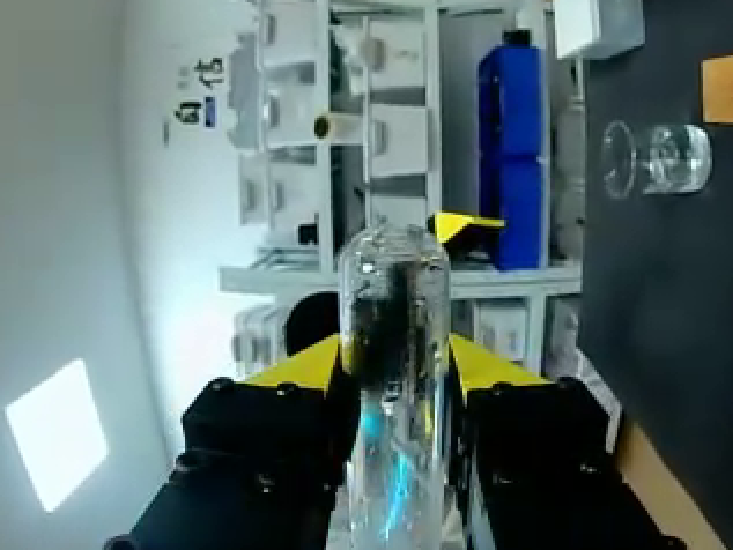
Measured in 3D, the distance from the point at (616, 21) to the point at (197, 47) is 2.3 m.
Of the two, the point at (197, 47) and the point at (616, 21), the farther is the point at (197, 47).
When the point at (144, 484) and the point at (243, 15) are compared by camera distance, the farther is the point at (144, 484).
The extra depth of the point at (153, 363) over the point at (267, 303) is 0.4 m.
The camera is separated from the point at (417, 153) by 1.7 m.
